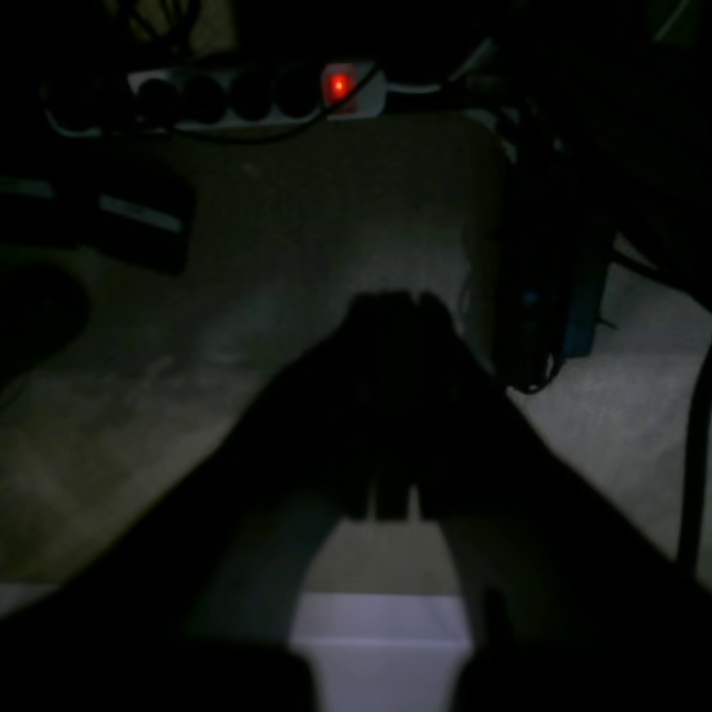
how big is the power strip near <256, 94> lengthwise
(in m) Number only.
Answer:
0.208
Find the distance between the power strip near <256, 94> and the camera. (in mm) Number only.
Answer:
416
